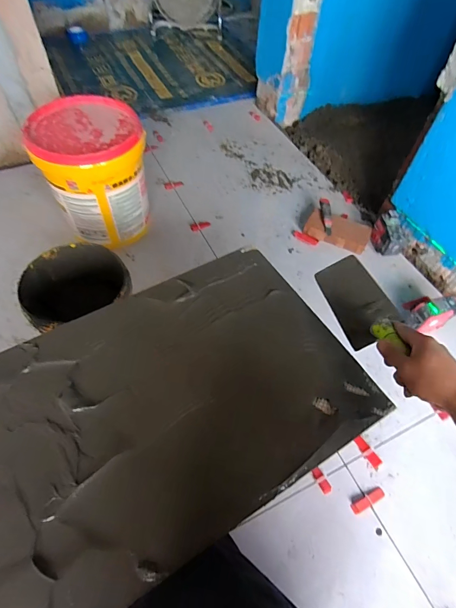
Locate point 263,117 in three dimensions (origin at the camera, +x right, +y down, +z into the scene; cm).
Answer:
(17.1, -89.0, 169.9)

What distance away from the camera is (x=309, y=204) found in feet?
4.466

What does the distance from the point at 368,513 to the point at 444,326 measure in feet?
1.921

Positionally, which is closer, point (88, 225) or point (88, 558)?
point (88, 558)

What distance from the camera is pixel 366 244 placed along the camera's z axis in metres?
1.212

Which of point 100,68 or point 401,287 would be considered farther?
point 100,68

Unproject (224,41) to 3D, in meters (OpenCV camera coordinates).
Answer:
(-0.022, -1.624, 2.223)

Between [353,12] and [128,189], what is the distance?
132.0 centimetres

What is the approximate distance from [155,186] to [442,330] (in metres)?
1.128

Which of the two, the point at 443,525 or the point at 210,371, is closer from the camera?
the point at 210,371

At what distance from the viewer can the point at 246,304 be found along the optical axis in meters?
0.636

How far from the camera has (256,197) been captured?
54.08 inches

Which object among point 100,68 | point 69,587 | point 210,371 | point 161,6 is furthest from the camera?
point 161,6

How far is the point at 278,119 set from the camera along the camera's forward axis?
5.638ft

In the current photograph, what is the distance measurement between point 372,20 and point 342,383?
1.775 meters

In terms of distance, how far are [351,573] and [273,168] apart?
139.4 cm

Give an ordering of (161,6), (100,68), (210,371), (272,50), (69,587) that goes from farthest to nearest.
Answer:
(161,6), (100,68), (272,50), (210,371), (69,587)

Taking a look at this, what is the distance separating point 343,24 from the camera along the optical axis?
1561 mm

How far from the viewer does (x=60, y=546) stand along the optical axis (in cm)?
40.4

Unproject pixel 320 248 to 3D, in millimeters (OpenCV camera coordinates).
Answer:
(329, -193, 1218)

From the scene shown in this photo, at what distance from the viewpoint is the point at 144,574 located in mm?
394

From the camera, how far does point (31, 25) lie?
1.145 meters

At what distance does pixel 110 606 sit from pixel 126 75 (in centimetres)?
225.4
